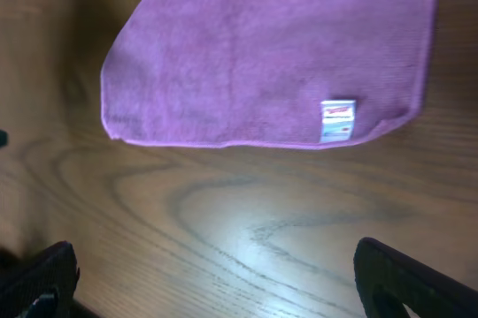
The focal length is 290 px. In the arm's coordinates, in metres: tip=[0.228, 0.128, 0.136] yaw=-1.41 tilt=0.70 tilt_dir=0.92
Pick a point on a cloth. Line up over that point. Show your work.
Cloth: at (225, 69)
Going straight down, the gripper lands at: (306, 212)
Error right in the image ≈ -0.070 m
Error up in the image ≈ 0.126 m
Image right, in the arm's axes = (cos(yaw), sin(yaw)) = (cos(-1.41), sin(-1.41)) = (0.160, -0.987)
Image up, in the arm's axes = (-sin(yaw), cos(yaw)) = (0.987, 0.160)
Move = error right · image right + error up · image up = -0.070 · (0.160, -0.987) + 0.126 · (0.987, 0.160) = (0.113, 0.089) m
Goal = tip + move = (0.228, 0.128) + (0.113, 0.089) = (0.341, 0.217) m
Length of the move = √(0.113² + 0.089²) = 0.144 m
Lined up to begin with (within 0.02 m)? 0.144 ≥ 0.02, so no
